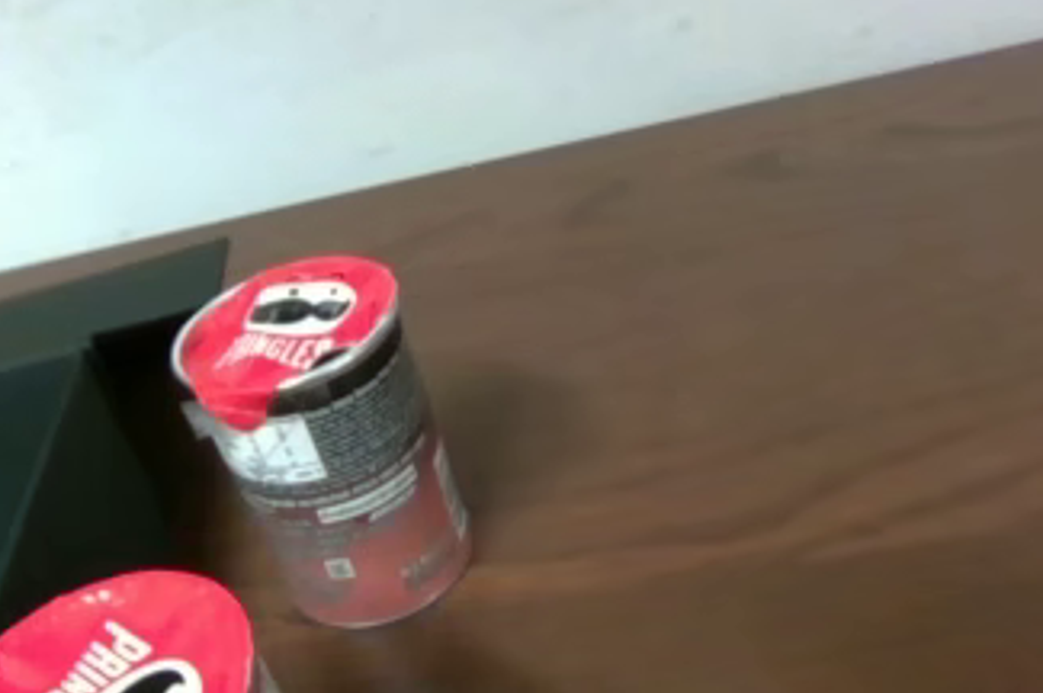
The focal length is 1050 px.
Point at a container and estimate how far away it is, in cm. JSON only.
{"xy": [290, 354], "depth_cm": 29.1}
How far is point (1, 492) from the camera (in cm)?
40.1
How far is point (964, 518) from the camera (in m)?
0.316
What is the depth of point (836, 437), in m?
0.357
